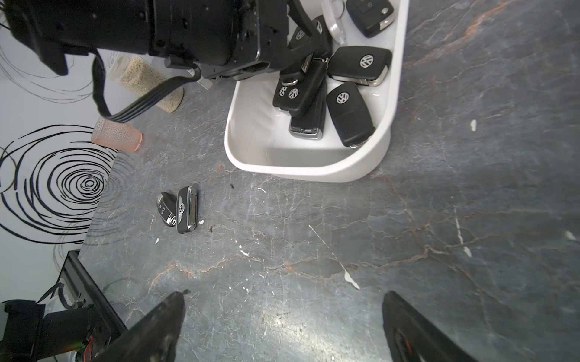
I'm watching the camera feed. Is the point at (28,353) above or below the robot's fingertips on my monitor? The point at (28,353) appears below the robot's fingertips in the photo.
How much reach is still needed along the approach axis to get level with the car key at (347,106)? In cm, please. 15.0 cm in the pointing direction.
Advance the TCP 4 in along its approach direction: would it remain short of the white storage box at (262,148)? yes
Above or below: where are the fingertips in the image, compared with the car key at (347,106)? The fingertips appear below the car key at (347,106) in the image.
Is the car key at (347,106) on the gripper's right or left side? Right, no doubt.
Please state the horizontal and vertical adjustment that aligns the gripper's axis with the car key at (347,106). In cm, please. It's 6.2 cm to the right and 5.9 cm up in the gripper's frame.
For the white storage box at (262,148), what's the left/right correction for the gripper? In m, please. Just about 0.028 m to the left.
